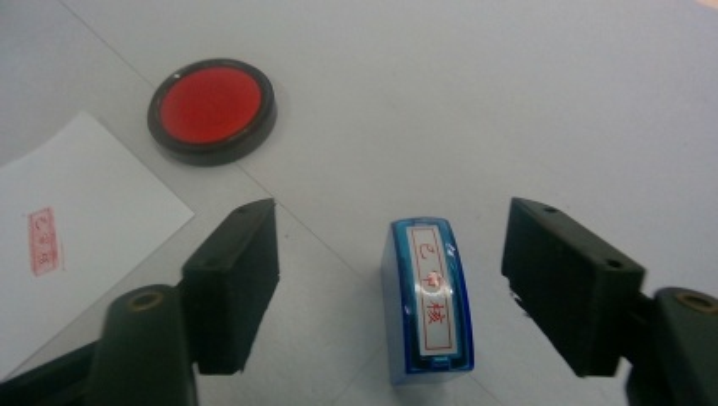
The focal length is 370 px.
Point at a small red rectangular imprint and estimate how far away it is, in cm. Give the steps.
Position in the image: (41, 220)
Edge pixels: (29, 242), (56, 240)
Size in the image = √((56 - 29)² + (242 - 240)²) = 27 px
Real size ≈ 1.3 cm
Distance = focal length · real size / size in the image = 370 · 1.3 / 27 = 17.8 cm
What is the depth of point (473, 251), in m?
0.17
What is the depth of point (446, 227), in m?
0.12
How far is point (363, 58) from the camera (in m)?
0.23
